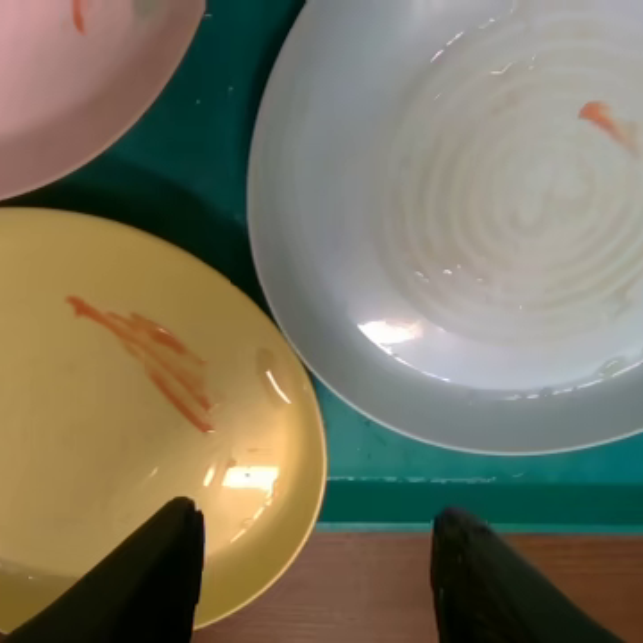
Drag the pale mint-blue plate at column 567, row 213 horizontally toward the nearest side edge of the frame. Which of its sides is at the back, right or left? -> Left
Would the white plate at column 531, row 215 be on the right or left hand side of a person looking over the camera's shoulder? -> Right
